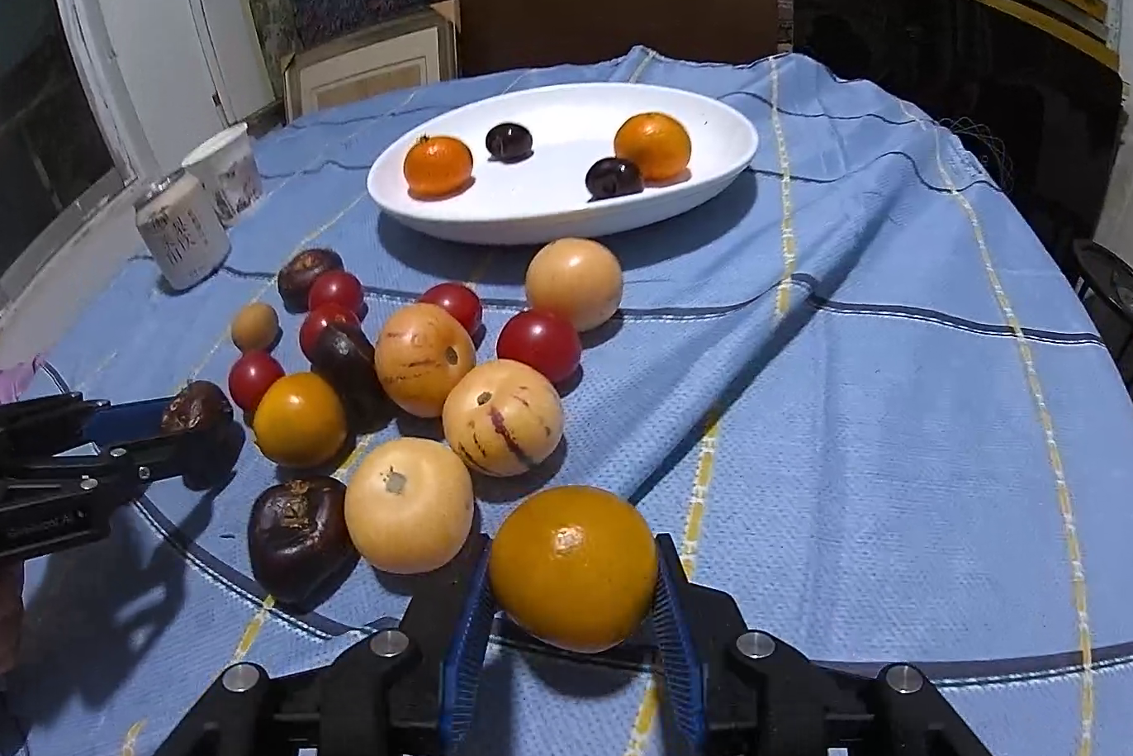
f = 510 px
the white plate at 509,216 distance to camera (meters): 0.220
deeper of the orange at 573,567 and the yellowish fruit at 408,496: yellowish fruit
true width of the orange at 573,567 (meters): 0.036
